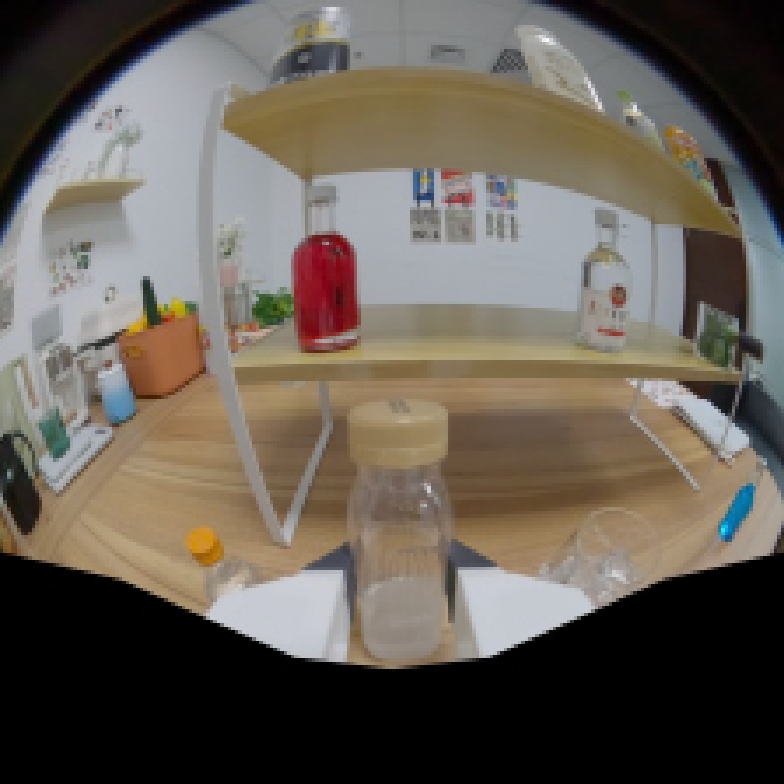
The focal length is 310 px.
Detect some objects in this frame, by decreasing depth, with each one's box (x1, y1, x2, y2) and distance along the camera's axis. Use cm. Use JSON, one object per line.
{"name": "orange basket", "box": [119, 312, 206, 399], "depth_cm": 49.0}
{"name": "red liquid bottle", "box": [290, 186, 360, 354], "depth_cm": 15.2}
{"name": "clear glass liquor bottle", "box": [578, 210, 634, 354], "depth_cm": 14.5}
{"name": "small bottle with orange cap", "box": [186, 528, 262, 602], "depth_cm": 11.7}

